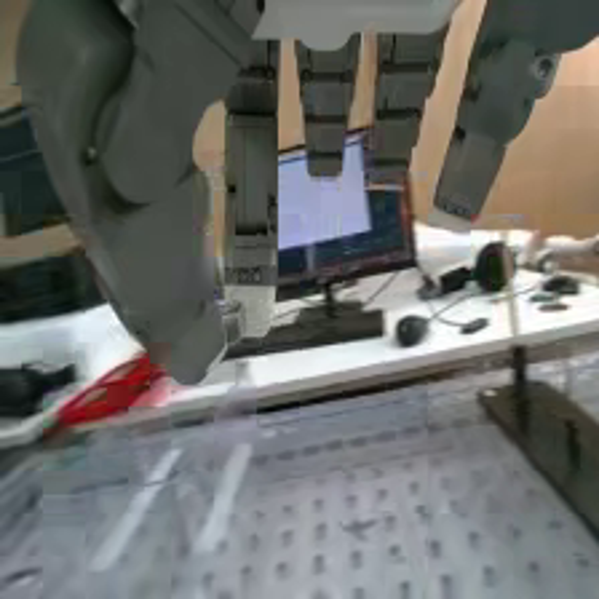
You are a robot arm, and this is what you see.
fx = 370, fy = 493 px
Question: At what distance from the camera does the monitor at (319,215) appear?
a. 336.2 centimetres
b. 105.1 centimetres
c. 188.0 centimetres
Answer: b

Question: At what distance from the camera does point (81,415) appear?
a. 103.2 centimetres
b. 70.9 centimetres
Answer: b

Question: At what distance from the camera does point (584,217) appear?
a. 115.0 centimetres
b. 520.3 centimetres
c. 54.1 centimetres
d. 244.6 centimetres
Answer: d

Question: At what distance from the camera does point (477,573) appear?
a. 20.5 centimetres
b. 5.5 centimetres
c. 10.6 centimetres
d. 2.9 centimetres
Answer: a

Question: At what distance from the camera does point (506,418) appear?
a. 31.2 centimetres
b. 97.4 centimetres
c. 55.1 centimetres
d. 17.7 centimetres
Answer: a

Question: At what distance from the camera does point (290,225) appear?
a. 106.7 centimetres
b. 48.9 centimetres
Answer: a

